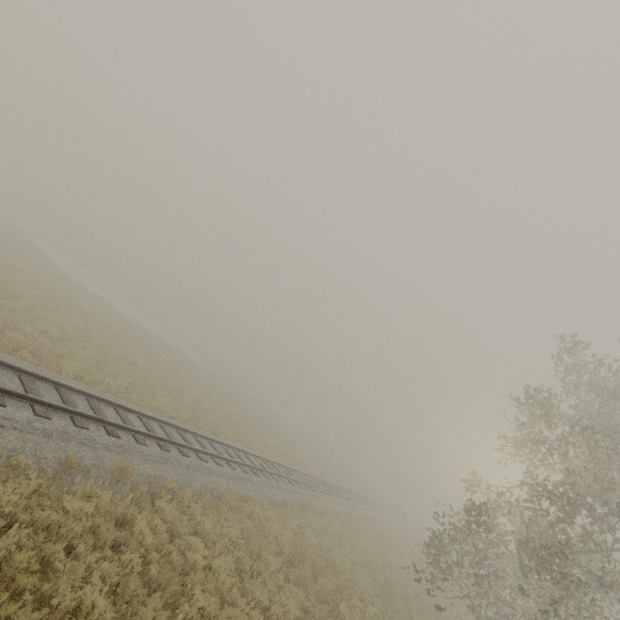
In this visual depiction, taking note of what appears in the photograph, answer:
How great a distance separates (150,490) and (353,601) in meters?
8.58

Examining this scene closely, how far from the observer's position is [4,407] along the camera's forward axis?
24.9 ft

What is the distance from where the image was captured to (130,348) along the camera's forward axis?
23.4m

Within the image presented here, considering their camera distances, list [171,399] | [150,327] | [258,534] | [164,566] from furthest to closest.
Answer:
[150,327]
[171,399]
[258,534]
[164,566]

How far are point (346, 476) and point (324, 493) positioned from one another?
2548cm

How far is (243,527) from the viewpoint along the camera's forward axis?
11468 millimetres

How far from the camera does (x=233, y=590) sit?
7992 millimetres

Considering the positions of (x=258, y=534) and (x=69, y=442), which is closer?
(x=69, y=442)

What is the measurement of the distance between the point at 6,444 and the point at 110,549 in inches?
120

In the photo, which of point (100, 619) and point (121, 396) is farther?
point (121, 396)

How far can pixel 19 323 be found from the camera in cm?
1372

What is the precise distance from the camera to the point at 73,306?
2366 cm

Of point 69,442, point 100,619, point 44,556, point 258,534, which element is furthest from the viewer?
point 258,534

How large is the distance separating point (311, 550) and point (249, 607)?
643 centimetres

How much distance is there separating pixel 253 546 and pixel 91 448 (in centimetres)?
554

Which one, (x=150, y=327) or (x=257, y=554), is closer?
(x=257, y=554)

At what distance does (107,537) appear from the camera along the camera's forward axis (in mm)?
6673

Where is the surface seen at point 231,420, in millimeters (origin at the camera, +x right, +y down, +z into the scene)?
(-5834, 8202, 24734)

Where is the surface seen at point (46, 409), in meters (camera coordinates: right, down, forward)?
(-6.79, 2.57, 8.60)

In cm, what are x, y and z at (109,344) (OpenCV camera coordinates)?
(-1239, 216, 2077)

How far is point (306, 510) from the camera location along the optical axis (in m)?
18.1
